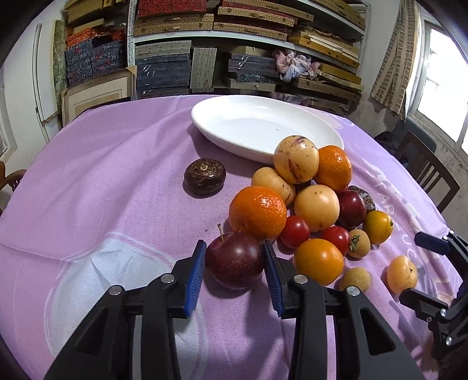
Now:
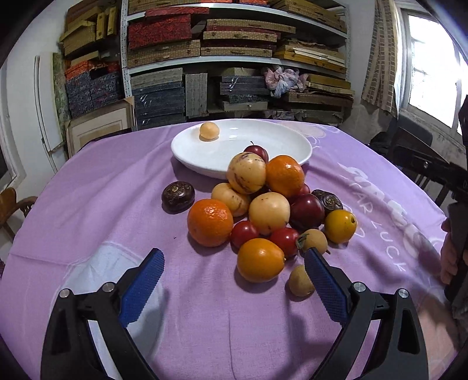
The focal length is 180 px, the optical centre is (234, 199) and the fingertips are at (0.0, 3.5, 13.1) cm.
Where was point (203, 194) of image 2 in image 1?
[234, 177]
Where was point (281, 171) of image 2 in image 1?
[336, 164]
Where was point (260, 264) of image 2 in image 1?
[324, 268]
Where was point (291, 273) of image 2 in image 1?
[344, 277]
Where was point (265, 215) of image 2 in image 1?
[319, 211]
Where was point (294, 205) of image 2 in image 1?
[341, 201]
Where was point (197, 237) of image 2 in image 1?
[244, 231]
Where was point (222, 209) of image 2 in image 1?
[277, 200]
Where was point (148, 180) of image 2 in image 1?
[162, 154]
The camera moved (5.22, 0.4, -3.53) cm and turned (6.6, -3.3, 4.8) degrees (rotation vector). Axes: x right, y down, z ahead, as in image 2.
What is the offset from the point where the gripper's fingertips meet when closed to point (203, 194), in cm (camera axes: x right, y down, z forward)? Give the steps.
Match in image 1: (234, 177)
Lens distortion: small
Without the rotation = (234, 177) rotated by (-6.6, 3.3, -4.8) degrees = (243, 197)
Disparity in x = 243 - 203 = 40 px
Pixels from centre = 243 - 234 = 9 px
Depth = (focal length × move right - pixels from centre × move ahead) / disparity = (180 × 5.22 - 9 × (-3.53)) / 40 = (939.6 - (-31.77)) / 40 = 971.37 / 40 = 24.3 cm
Right of the camera = (x - centre x) × depth / focal length = (203 - 234) × 24.3 / 180 = -4.2 cm
Down from the camera = (y - centre y) × depth / focal length = (194 - 199) × 24.3 / 180 = -0.7 cm
Offset = (right, down, depth) - fingertips = (-4.2, -0.7, 24.3) - (0.0, 3.5, 13.1) = (-4.2, -4.2, 11.2) cm
Would the fingertips close on that exact spot? no
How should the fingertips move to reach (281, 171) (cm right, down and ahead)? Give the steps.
Match in image 1: (336, 164)
Lens distortion: too large to triangulate
Estimated depth ≈ 18.3 cm
Right of the camera = (x - centre x) × depth / focal length = (281 - 234) × 18.3 / 180 = 4.8 cm
Down from the camera = (y - centre y) × depth / focal length = (171 - 199) × 18.3 / 180 = -2.8 cm
Offset = (right, down, depth) - fingertips = (4.8, -2.8, 18.3) - (0.0, 3.5, 13.1) = (4.8, -6.3, 5.2) cm
Would the fingertips close on that exact spot? no
